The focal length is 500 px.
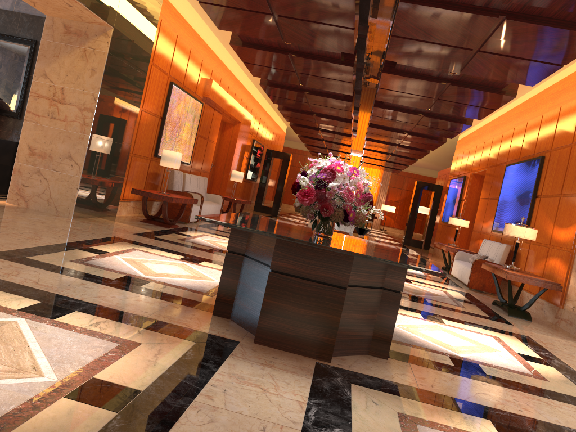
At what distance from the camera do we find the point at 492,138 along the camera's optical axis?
1250 cm

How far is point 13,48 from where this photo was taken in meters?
8.27

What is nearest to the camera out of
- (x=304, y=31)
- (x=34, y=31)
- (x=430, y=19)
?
(x=430, y=19)

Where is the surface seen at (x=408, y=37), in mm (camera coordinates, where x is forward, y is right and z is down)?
(6381, 1538, -2031)

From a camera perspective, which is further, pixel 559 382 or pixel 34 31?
pixel 34 31

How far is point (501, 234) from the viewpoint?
10122 mm

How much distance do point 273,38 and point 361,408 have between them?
623 cm

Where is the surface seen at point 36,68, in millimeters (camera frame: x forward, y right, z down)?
(7109, -3582, -1813)

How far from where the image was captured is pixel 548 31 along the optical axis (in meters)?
5.31

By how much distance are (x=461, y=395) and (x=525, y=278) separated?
4068mm

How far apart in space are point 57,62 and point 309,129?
10802 mm

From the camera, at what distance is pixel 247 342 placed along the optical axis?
327cm

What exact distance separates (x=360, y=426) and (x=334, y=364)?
828 mm

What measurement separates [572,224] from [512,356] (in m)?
3.41

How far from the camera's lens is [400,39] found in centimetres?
650

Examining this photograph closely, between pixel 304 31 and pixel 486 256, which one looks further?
pixel 486 256

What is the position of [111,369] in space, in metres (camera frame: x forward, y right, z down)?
(2.40, -0.85, 0.84)

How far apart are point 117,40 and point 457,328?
5885mm

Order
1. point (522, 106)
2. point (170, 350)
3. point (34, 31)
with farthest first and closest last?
point (522, 106) > point (34, 31) > point (170, 350)

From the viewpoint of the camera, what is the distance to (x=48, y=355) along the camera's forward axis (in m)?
2.41

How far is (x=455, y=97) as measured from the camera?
8.80 metres

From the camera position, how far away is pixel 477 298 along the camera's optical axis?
796 cm

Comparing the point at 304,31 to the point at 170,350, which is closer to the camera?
the point at 170,350
